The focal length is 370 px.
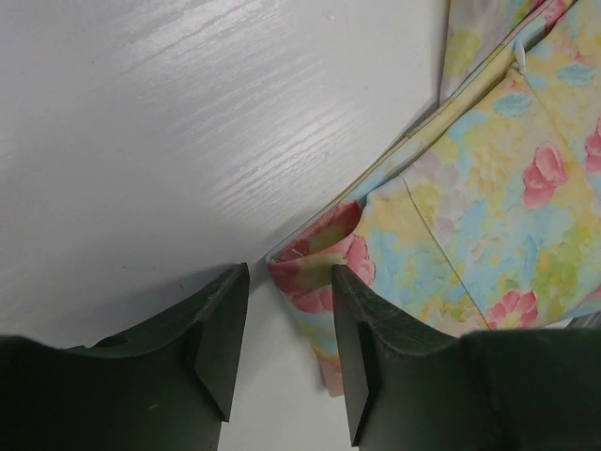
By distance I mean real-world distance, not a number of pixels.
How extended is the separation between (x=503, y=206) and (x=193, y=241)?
164 millimetres

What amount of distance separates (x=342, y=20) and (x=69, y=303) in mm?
143

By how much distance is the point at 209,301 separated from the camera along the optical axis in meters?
0.10

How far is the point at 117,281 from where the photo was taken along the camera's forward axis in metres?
0.12

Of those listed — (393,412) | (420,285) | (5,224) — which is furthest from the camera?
(420,285)

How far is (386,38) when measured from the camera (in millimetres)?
158

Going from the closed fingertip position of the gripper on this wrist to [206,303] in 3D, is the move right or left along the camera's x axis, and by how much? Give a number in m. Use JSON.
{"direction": "left", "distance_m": 0.021}

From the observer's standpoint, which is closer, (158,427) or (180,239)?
(158,427)

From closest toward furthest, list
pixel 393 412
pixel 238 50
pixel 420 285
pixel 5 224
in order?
pixel 393 412 < pixel 5 224 < pixel 238 50 < pixel 420 285

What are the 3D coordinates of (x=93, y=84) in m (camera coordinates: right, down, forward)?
(-0.062, -0.043, 0.107)

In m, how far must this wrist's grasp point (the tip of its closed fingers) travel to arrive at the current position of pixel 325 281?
0.02

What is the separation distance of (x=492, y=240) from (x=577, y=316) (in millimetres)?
106

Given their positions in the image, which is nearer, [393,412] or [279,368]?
[393,412]

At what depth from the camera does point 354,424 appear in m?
0.07

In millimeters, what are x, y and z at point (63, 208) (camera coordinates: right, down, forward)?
(-73, -7, 111)

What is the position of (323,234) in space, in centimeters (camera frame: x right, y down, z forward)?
(0.9, 0.2, 16.2)

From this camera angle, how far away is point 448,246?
191 mm

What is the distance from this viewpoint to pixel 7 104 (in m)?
0.10

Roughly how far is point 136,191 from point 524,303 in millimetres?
213

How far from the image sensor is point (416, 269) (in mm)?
186

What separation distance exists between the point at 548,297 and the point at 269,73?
205 millimetres

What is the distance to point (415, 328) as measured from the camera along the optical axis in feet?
0.27

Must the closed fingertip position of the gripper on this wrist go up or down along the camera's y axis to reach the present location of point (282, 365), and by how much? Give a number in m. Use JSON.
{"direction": "down", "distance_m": 0.048}

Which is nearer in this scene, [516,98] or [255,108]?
[255,108]

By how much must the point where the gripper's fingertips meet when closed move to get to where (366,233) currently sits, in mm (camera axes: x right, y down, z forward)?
(35, -15, 18)

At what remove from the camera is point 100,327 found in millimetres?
126

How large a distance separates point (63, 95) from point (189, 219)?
5.3cm
